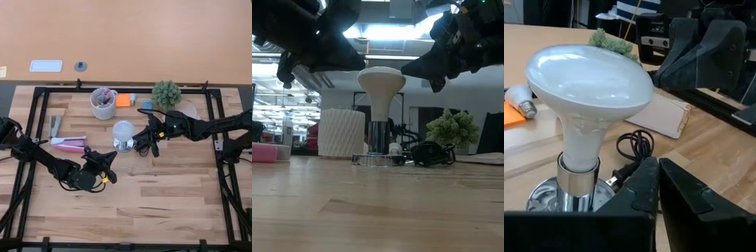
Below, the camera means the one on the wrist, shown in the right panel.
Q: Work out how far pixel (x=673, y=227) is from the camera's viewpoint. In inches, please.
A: 3.0in
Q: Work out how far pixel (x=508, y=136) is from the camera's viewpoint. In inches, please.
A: 13.6in
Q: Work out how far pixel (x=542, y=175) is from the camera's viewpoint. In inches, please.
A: 11.5in
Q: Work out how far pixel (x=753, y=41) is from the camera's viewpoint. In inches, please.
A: 7.5in
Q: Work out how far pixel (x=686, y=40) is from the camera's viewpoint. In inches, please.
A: 7.8in
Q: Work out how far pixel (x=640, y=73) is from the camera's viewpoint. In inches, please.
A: 6.6in
